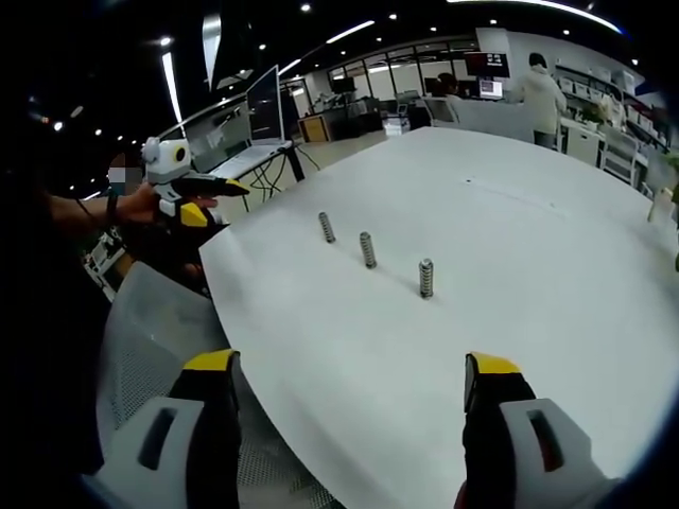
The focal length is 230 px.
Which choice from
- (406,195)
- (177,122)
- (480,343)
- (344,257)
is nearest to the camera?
(480,343)

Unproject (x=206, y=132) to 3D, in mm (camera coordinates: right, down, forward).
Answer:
(-3739, -3368, 4342)

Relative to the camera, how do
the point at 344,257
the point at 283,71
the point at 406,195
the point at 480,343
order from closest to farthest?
the point at 480,343 < the point at 344,257 < the point at 406,195 < the point at 283,71

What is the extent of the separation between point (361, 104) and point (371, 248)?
225.36 inches

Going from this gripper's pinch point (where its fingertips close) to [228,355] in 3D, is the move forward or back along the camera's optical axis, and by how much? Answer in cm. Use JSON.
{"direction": "back", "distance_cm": 3.7}

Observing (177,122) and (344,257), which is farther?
(177,122)

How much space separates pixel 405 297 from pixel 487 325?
11.0 cm

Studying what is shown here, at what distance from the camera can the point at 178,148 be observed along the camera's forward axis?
0.248 metres

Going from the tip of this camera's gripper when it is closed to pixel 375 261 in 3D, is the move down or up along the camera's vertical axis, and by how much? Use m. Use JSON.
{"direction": "up", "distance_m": 0.059}

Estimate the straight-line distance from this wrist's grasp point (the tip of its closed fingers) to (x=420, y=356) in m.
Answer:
0.122

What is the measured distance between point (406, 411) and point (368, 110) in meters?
5.984

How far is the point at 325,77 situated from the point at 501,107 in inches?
233.86

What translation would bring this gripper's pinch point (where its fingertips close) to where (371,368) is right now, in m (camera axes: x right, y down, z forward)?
(0.021, 0.054, 0.094)

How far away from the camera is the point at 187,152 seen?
10.49 inches

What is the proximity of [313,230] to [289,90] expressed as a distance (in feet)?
20.888

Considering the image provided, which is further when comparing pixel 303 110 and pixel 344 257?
pixel 303 110

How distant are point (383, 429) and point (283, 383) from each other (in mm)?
125

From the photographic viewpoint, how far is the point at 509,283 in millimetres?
244

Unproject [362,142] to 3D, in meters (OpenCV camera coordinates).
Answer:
(0.274, -2.290, 3.972)

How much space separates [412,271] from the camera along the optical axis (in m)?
0.307

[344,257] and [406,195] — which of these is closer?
[344,257]

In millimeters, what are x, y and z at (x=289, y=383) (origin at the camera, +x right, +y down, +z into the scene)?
(-68, 143, 225)

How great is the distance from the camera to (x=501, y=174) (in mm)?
466

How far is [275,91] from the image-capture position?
46.0 centimetres

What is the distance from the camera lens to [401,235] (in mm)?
373

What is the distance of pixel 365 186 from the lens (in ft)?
1.838

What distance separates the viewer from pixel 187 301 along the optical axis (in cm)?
31.7
